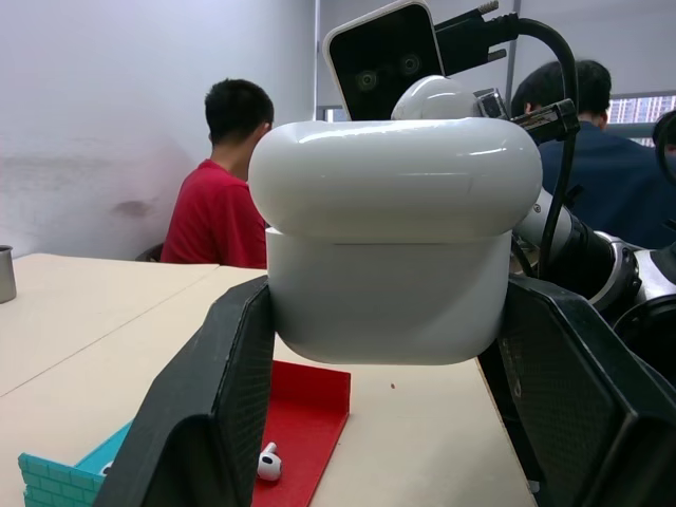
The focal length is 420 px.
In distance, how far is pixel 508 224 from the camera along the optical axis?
78 mm

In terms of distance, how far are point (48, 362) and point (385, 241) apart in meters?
0.412

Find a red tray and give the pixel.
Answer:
(311,406)

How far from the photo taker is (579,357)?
64 millimetres

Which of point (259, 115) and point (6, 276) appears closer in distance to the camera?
point (6, 276)

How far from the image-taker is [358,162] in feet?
0.239

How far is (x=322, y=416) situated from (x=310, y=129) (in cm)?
26.8

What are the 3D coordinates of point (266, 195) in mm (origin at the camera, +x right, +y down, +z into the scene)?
(-13, -11, 77)

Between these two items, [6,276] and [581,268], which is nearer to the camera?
[581,268]

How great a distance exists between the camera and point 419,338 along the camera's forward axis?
8.7cm

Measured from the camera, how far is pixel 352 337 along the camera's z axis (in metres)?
0.088

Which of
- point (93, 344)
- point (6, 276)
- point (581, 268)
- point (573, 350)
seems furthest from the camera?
point (6, 276)

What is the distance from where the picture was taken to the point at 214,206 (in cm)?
89.9

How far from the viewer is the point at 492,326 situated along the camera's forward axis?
8.7 centimetres

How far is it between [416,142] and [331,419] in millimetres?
268

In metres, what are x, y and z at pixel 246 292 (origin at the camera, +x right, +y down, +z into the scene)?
(-0.019, 0.008, 0.087)

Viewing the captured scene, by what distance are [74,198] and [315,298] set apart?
3.220 ft

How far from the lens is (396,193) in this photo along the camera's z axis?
73 millimetres

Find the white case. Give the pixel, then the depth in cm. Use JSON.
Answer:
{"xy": [391, 286], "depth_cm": 8.5}
